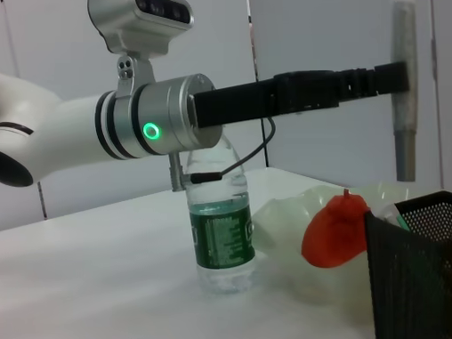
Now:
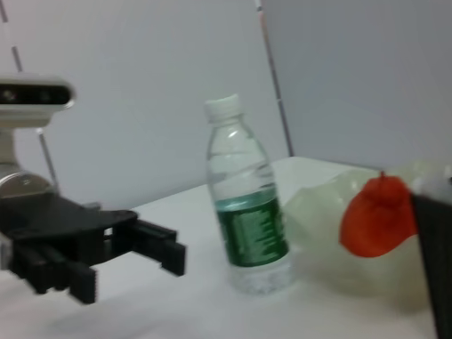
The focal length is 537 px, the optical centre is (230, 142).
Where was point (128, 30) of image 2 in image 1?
hidden
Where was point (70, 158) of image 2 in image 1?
hidden
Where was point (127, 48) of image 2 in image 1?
hidden
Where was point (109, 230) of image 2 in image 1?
moved
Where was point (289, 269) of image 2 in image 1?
[252, 273]
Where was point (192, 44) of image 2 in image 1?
[181, 51]
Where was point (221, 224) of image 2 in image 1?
[194, 227]
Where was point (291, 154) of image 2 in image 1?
[267, 165]
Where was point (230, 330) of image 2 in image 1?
[193, 325]
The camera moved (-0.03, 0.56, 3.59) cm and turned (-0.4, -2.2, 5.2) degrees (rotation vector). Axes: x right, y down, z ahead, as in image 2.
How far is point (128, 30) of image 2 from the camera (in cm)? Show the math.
In image 1: hidden, so can't triangulate
Depth ≈ 86.1 cm
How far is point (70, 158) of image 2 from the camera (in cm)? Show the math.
In image 1: hidden, so can't triangulate
Depth ≈ 84.8 cm
